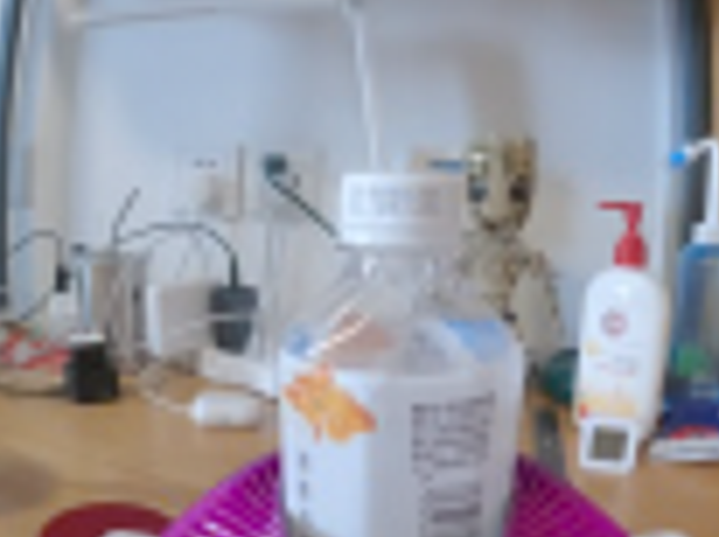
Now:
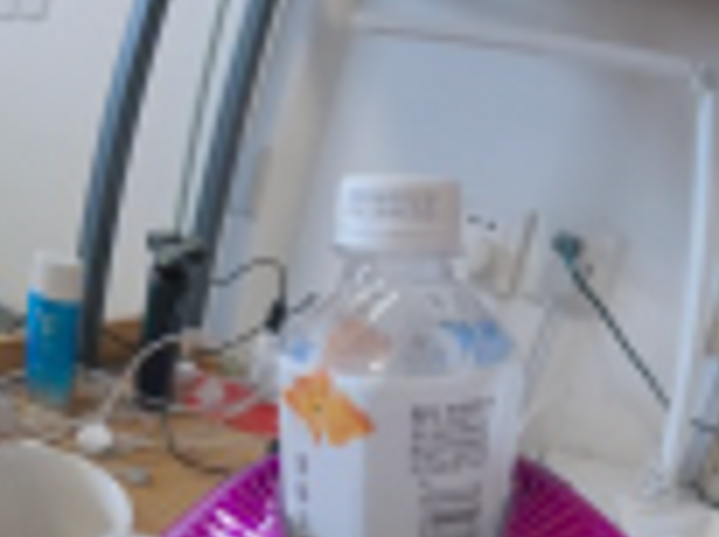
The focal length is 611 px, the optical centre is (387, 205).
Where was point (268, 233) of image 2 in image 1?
[43, 212]
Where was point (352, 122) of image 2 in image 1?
[91, 104]
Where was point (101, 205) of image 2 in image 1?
out of view
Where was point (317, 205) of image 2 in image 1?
[76, 179]
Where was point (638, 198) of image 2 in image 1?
[325, 113]
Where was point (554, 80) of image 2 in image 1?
[242, 34]
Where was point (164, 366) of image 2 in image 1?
out of view
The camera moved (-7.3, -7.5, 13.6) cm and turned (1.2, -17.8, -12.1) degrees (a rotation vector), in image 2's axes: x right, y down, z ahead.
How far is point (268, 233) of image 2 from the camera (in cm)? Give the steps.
Same point in image 1: (43, 212)
Lens distortion: too large to triangulate
Estimated depth ~ 67.8 cm
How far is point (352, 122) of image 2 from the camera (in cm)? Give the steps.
Same point in image 1: (91, 104)
Lens distortion: too large to triangulate
Estimated depth ~ 64.6 cm
